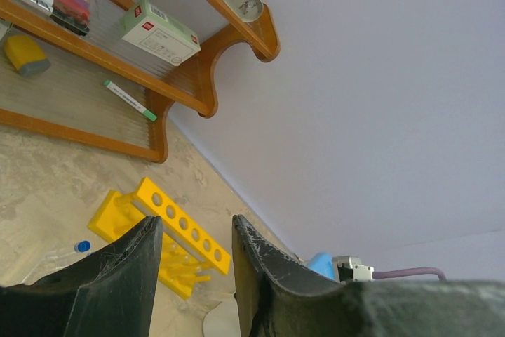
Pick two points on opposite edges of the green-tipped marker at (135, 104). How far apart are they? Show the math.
Real size ≈ 11.9 cm
Edge pixels: (105, 81), (155, 120)
Size in pixels = √((155 - 105)² + (120 - 81)²) = 63 px
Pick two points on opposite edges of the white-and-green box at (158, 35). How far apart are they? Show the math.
Real size ≈ 5.9 cm
Edge pixels: (148, 52), (171, 17)
Size in pixels = √((171 - 148)² + (52 - 17)²) = 42 px
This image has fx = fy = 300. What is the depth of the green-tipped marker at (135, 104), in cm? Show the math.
Depth = focal length × real size / size in pixels = 300 × 11.9 / 63 = 56.7 cm
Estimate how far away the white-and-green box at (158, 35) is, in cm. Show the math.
Depth = focal length × real size / size in pixels = 300 × 5.9 / 42 = 42.1 cm
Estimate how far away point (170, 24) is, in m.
0.422
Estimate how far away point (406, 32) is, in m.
0.499
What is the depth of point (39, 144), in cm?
43.8
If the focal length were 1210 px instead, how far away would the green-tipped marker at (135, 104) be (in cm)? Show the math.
Depth = focal length × real size / size in pixels = 1210 × 11.9 / 63 = 228.6 cm
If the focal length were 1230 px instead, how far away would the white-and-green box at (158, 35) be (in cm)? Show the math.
Depth = focal length × real size / size in pixels = 1230 × 5.9 / 42 = 172.8 cm
